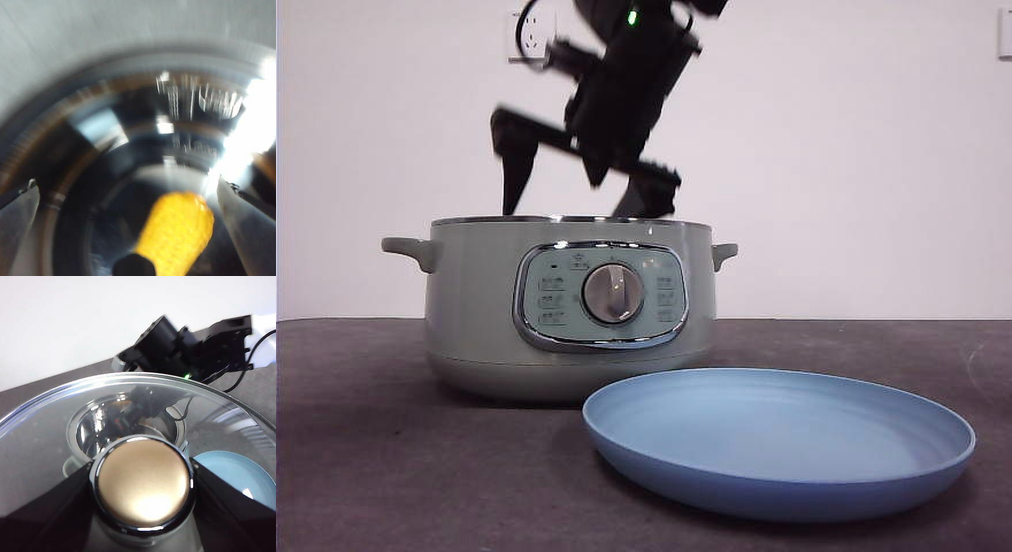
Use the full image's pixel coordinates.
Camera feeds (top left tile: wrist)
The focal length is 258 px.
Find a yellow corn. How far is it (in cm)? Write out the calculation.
Pixel: (177, 233)
Opposite edges: (147, 221), (205, 248)
Apparent span = √((205 - 147)² + (248 - 221)²) = 64 px
Real span ≈ 4.0 cm
Depth = focal length · real span / apparent span = 258 · 4.0 / 64 = 16.1 cm
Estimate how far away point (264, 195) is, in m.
0.194
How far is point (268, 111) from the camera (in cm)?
16.8
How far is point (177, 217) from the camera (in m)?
0.166
